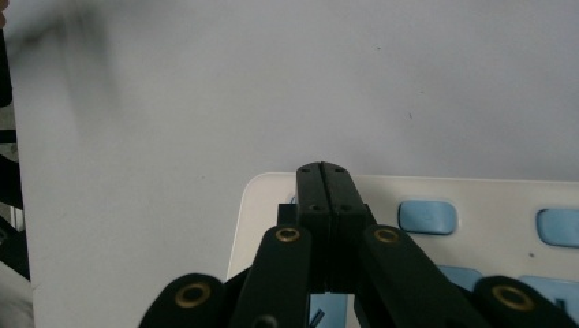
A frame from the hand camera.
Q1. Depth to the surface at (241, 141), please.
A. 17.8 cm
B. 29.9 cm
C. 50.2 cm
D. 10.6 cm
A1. A

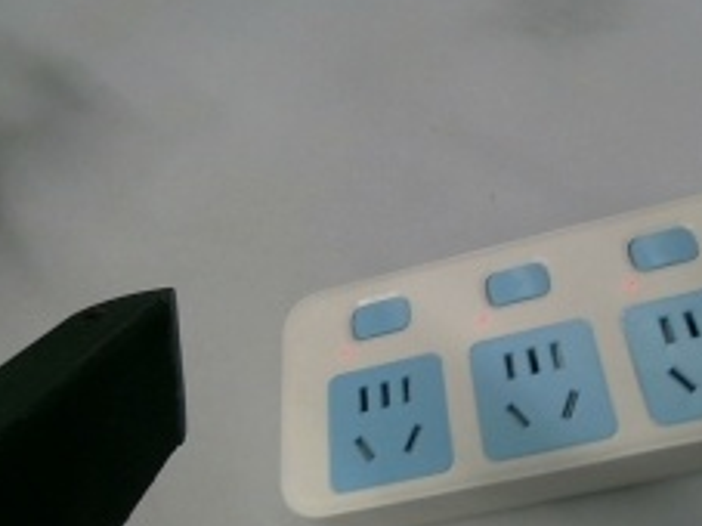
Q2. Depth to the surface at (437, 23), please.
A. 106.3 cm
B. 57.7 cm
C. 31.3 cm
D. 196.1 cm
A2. C

